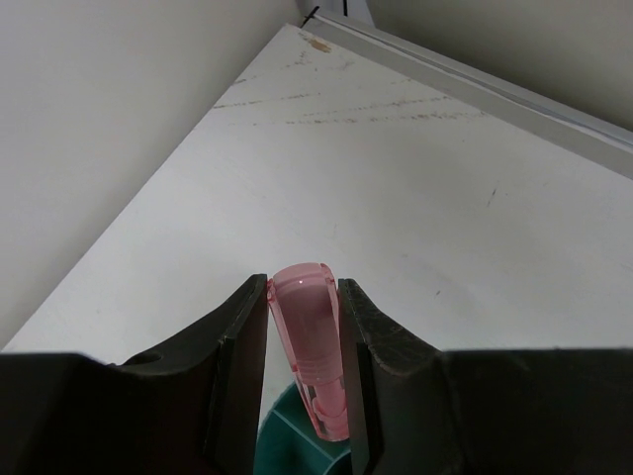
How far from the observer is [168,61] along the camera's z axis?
37.5 centimetres

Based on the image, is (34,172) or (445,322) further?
(34,172)

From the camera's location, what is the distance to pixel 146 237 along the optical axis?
1.271ft

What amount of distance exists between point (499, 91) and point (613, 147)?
0.343ft

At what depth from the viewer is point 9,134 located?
309mm

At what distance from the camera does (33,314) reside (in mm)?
402

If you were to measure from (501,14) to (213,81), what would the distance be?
29.3 centimetres

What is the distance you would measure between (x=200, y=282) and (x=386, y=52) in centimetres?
29.5

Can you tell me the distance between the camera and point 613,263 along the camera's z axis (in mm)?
277

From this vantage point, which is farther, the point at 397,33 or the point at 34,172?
the point at 397,33

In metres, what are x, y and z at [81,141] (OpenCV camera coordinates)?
(-0.219, -0.094, 0.353)

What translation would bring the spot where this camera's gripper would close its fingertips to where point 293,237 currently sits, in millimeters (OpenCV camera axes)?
(-17, -21, 197)

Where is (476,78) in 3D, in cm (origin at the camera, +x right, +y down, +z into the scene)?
(14.8, -15.5, 36.2)

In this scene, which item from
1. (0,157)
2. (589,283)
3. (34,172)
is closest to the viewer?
(589,283)

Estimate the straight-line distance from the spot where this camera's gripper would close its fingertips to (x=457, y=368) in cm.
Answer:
11.8

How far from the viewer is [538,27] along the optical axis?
1.059 feet

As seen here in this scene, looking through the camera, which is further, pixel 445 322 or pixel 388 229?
pixel 388 229

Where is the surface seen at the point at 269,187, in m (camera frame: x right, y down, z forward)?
(-0.047, -0.053, 0.370)

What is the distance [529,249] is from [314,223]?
0.175 meters

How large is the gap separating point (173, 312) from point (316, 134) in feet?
0.705

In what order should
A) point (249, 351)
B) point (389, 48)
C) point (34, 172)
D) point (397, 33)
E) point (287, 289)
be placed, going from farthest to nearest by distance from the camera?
point (397, 33) > point (389, 48) > point (34, 172) > point (287, 289) > point (249, 351)

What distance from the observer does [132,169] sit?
0.407 m

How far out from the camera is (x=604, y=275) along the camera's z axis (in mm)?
276

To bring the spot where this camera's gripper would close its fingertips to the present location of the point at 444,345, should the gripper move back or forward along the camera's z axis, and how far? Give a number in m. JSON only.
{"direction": "forward", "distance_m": 0.138}

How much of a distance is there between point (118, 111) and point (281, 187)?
17.1cm

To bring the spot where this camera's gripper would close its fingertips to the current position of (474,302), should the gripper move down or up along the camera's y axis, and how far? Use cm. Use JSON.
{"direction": "down", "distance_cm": 2.9}

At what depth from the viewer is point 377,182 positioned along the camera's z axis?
1.127 ft
